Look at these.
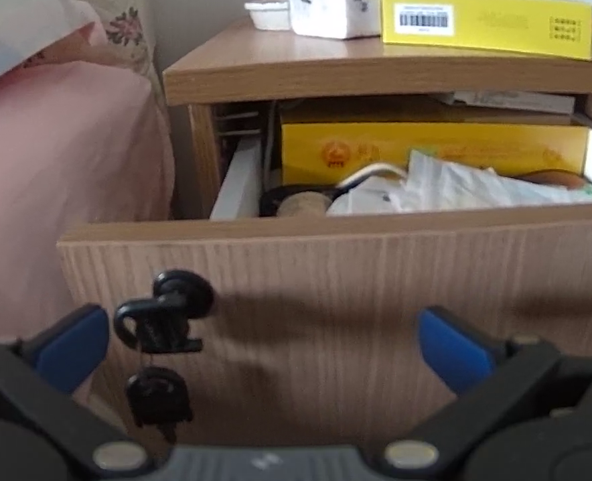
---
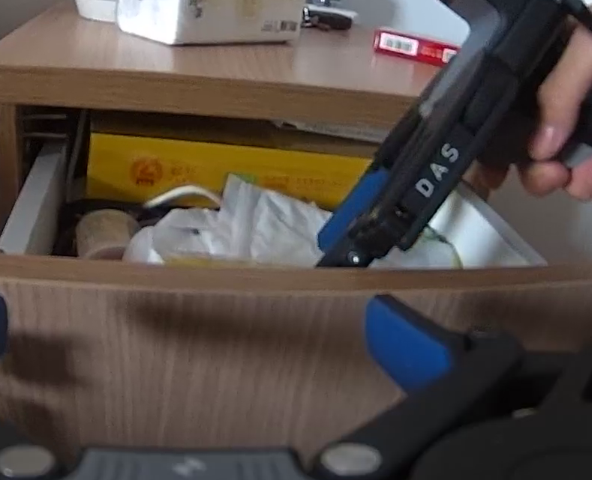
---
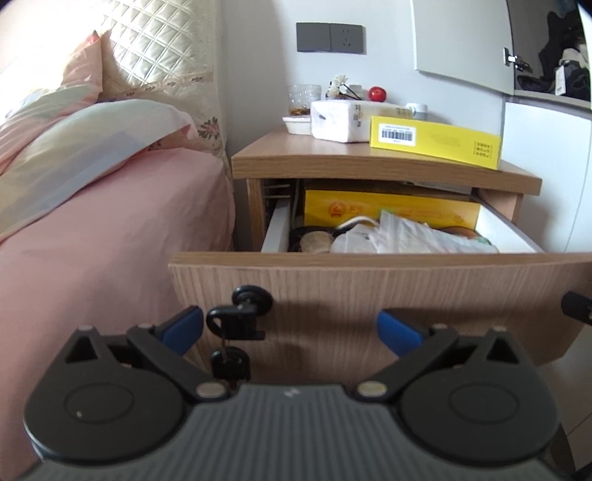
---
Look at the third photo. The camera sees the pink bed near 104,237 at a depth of 21.7 cm.
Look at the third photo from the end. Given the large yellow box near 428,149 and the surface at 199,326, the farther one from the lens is the large yellow box near 428,149.
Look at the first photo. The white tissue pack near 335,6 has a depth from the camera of 36.6 cm.
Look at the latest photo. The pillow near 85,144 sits 25.0 cm from the camera.
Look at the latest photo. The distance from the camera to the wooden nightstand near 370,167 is 26.6 cm.
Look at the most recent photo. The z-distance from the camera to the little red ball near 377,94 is 37.6 cm.
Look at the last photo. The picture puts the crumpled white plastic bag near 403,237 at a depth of 29.9 cm.
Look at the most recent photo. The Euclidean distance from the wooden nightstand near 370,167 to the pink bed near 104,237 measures 27.5 cm.
